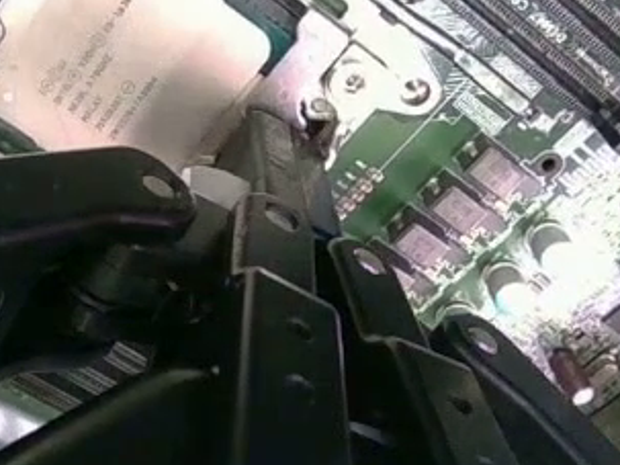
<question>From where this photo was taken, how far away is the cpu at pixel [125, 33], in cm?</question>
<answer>14.1 centimetres.</answer>
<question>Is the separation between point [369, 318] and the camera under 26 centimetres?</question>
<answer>Yes.</answer>
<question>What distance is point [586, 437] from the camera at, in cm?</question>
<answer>11.0 centimetres.</answer>
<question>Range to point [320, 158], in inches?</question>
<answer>5.9 inches.</answer>
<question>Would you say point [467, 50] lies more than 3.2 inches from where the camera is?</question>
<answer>Yes.</answer>
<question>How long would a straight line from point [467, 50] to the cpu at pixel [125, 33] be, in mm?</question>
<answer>64 millimetres.</answer>
